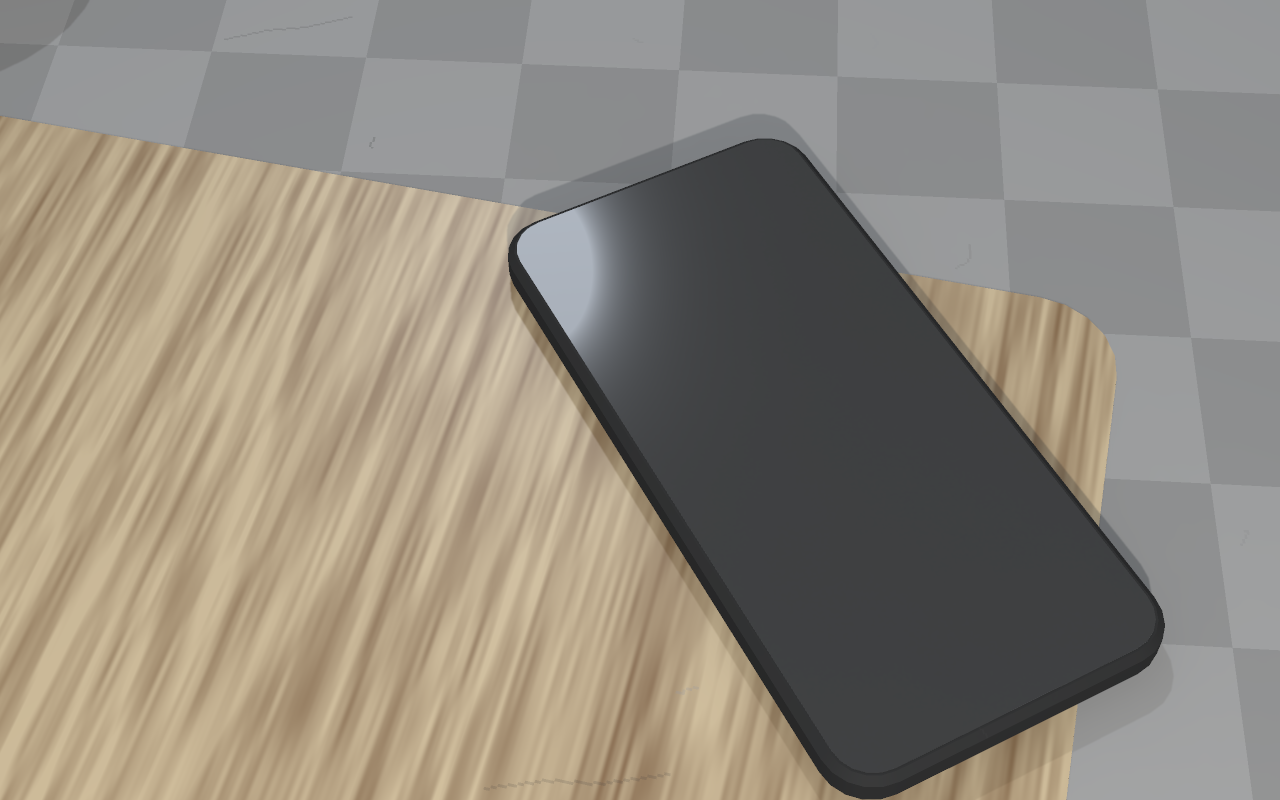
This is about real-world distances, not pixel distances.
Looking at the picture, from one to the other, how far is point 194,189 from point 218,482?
0.269 ft

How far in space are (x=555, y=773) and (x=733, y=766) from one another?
0.032 meters

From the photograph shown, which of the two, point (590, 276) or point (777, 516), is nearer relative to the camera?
point (777, 516)

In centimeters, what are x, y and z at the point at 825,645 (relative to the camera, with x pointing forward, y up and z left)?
(35.4, -4.5, -3.4)

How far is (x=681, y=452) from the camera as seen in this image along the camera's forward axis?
1.247 ft

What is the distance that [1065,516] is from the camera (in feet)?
1.214

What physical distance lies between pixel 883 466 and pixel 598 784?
3.33 inches

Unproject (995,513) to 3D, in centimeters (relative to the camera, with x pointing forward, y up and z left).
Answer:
(37.1, -2.2, -6.8)

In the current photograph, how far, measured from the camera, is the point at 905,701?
346mm

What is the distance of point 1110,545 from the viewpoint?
0.367m

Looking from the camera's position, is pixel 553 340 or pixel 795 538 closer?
pixel 795 538

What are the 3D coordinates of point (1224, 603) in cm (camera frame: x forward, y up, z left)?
(36.8, -3.9, -11.1)

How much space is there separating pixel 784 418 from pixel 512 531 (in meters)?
0.058

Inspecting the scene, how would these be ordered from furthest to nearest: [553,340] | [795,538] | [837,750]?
[553,340]
[795,538]
[837,750]

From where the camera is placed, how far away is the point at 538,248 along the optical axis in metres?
0.413

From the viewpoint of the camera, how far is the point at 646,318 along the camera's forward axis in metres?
0.401

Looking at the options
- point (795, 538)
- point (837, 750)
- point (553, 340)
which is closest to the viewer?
point (837, 750)

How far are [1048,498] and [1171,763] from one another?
5.5 cm

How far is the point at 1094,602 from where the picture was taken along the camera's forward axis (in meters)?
0.359

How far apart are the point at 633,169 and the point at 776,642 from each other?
131 mm

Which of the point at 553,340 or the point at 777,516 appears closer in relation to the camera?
the point at 777,516

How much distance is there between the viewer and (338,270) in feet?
1.379

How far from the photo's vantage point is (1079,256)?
0.421 metres
